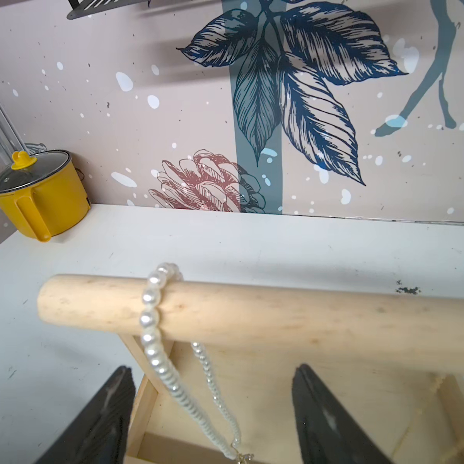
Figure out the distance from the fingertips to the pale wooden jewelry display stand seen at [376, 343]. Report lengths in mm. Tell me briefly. roughly 55 mm
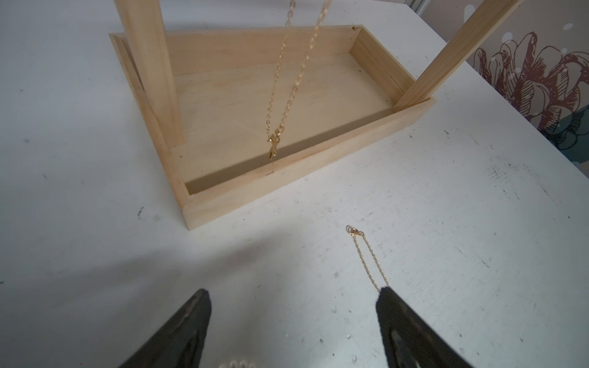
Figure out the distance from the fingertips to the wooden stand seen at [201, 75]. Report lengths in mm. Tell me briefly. roughly 206 mm
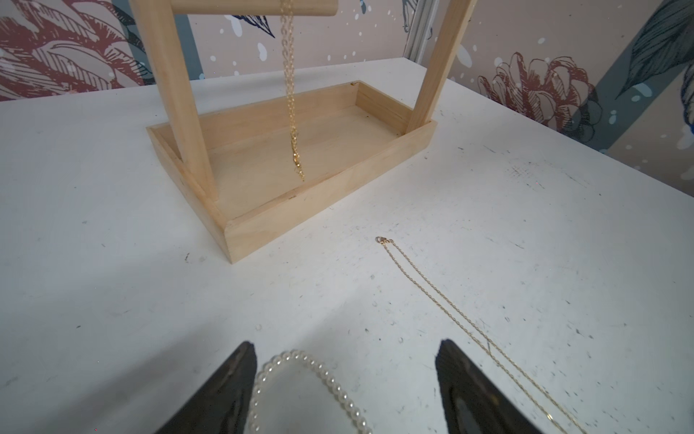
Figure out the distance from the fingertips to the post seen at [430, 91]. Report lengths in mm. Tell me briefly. roughly 304 mm
